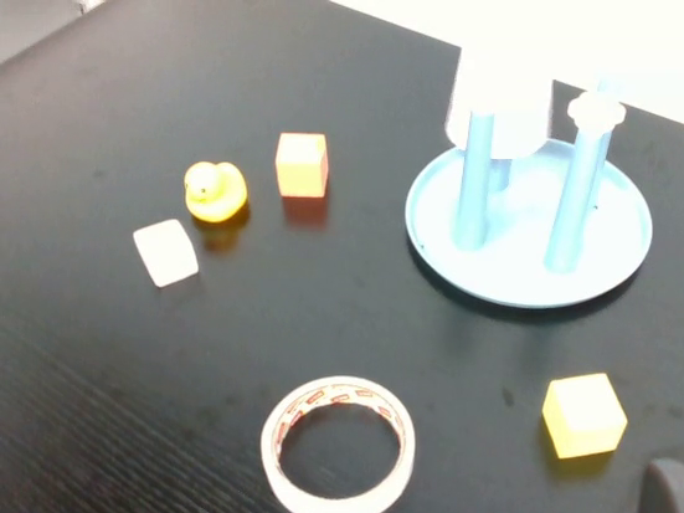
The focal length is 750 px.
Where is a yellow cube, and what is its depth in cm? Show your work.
Pixel: (582, 416)
Endpoints: (578, 376), (590, 455)
Size in the image = √((590 - 578)² + (455 - 376)²) = 80 px
Real size ≈ 4.8 cm
Depth = focal length · real size / size in the image = 750 · 4.8 / 80 = 45.0 cm
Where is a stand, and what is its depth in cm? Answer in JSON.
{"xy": [528, 237], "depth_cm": 57.3}
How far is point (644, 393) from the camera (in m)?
0.49
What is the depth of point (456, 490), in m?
0.45
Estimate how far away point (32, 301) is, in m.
0.55
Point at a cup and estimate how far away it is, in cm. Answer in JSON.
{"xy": [503, 98], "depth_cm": 51.3}
